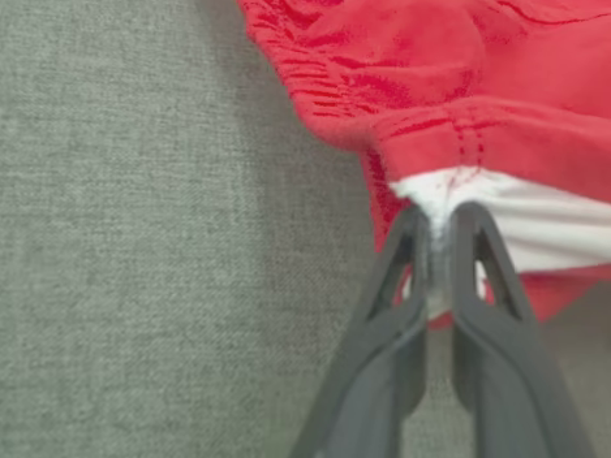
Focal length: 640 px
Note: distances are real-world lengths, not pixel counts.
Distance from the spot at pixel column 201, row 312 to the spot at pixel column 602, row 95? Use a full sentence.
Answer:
The estimated distance from the spot at pixel column 201, row 312 to the spot at pixel column 602, row 95 is 145mm.
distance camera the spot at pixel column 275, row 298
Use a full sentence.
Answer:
The distance from the camera to the spot at pixel column 275, row 298 is 155mm.
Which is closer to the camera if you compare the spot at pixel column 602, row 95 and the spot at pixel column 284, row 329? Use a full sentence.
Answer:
From the camera's viewpoint, the closer of the spot at pixel column 602, row 95 and the spot at pixel column 284, row 329 is the spot at pixel column 284, row 329.
